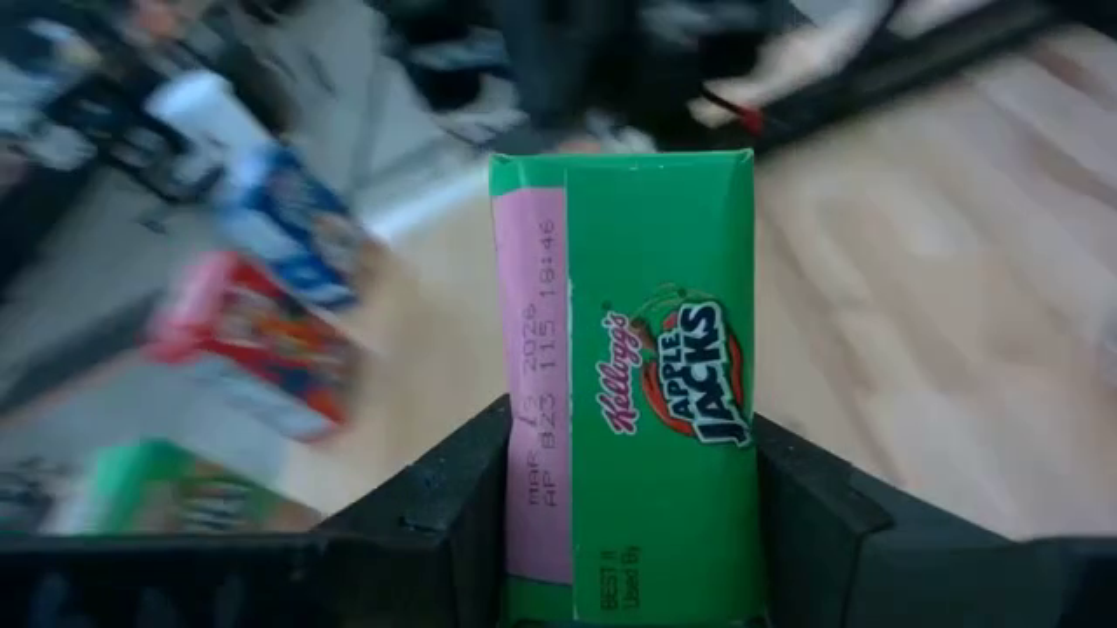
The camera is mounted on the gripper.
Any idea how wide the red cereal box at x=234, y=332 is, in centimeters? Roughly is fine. 8 centimeters.
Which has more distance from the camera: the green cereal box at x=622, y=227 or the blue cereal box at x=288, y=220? The blue cereal box.
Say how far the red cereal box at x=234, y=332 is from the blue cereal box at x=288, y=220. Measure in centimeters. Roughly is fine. 12 centimeters.
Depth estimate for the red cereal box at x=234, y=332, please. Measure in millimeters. 332 millimeters.
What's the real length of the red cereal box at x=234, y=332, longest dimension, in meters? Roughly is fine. 0.12 meters.
